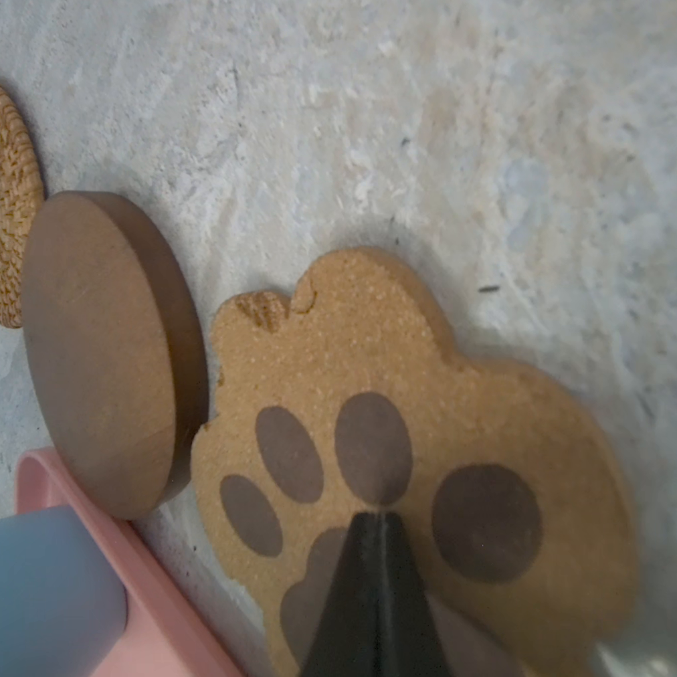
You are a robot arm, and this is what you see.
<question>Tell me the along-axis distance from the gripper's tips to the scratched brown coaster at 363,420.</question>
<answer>About 11 millimeters.</answer>
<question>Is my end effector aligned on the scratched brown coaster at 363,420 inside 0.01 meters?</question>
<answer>no</answer>
